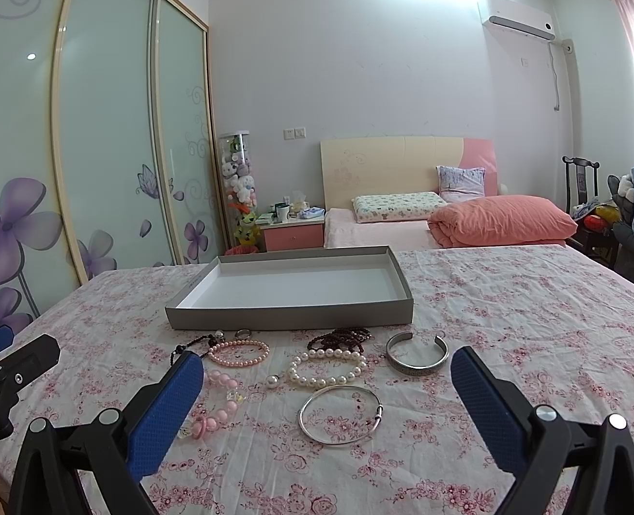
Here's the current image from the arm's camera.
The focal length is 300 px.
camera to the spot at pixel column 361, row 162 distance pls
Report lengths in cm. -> 225.3
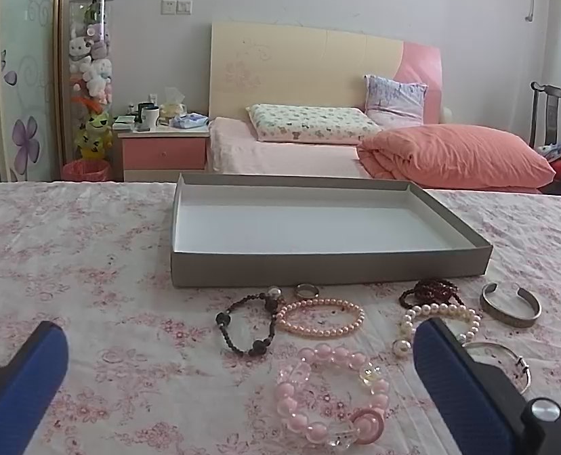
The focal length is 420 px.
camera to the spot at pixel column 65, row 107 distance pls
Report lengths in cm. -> 212.7
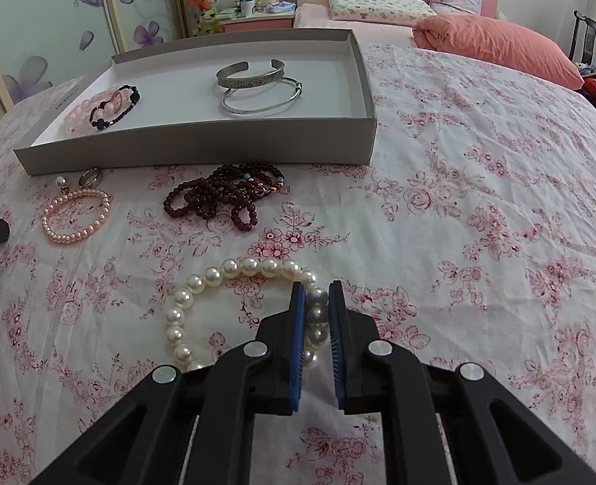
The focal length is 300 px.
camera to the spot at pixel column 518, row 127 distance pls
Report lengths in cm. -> 20.8
